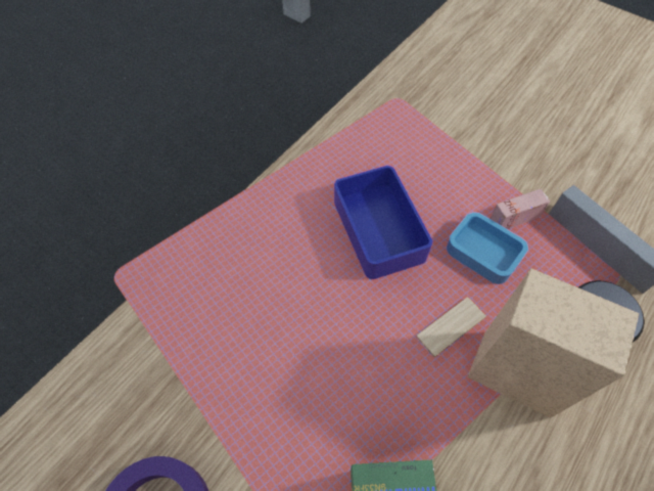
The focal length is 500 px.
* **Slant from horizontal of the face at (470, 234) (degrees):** 0
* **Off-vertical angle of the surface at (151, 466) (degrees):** 90
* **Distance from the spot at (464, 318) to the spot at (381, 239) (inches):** 6.0
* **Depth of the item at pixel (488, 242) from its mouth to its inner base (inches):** 0.7
